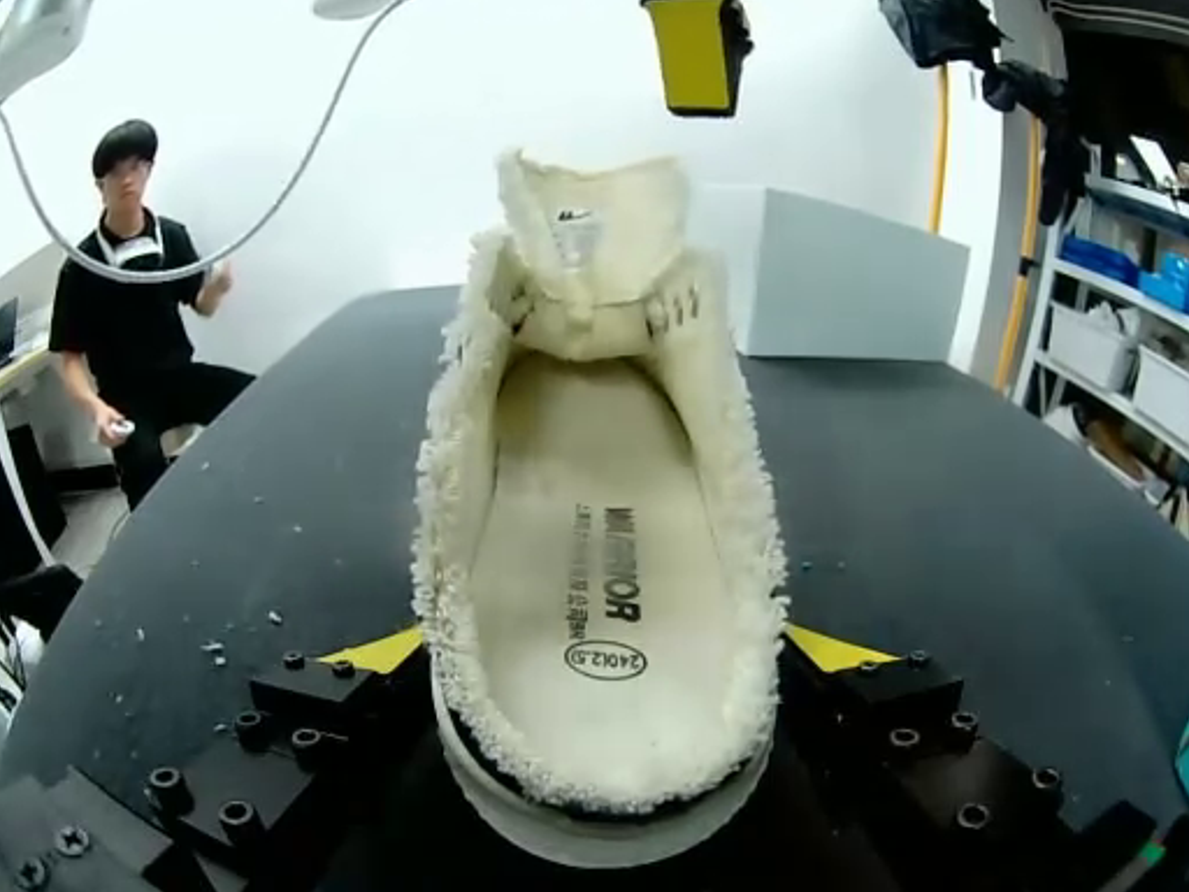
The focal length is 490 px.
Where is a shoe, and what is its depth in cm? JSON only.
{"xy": [591, 777], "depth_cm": 6.6}
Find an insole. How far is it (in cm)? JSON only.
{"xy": [602, 549], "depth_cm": 11.6}
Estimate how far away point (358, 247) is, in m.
1.237
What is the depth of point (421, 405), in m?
0.269
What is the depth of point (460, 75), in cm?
102.5
